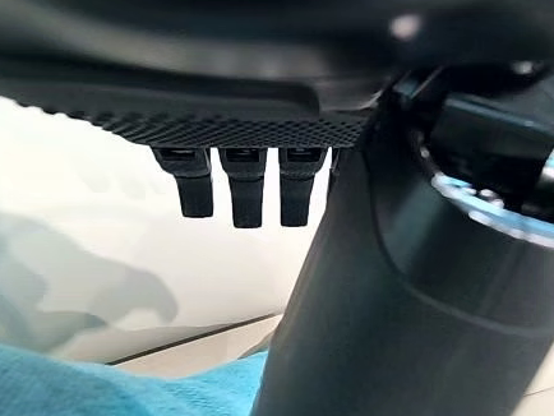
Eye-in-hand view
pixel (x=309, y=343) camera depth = 8.2 cm
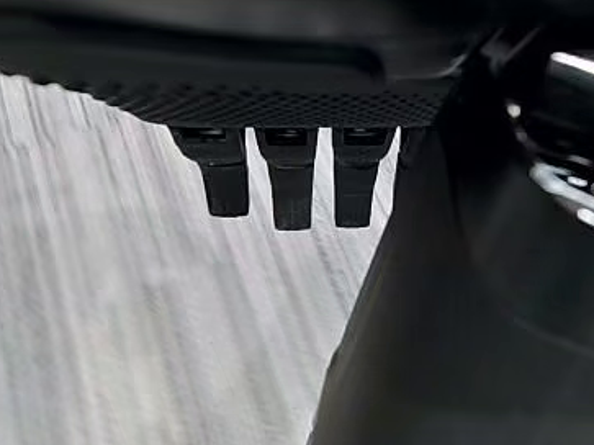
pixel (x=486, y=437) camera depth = 7.3 cm
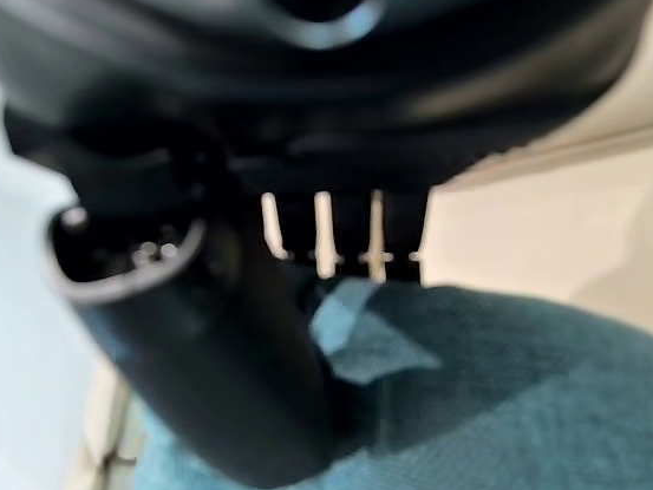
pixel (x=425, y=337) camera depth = 10.5 cm
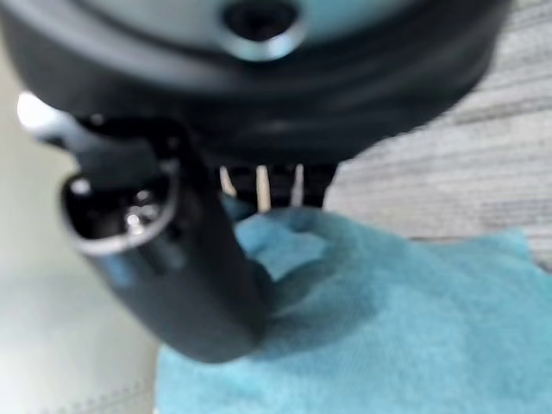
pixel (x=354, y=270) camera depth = 11.0 cm
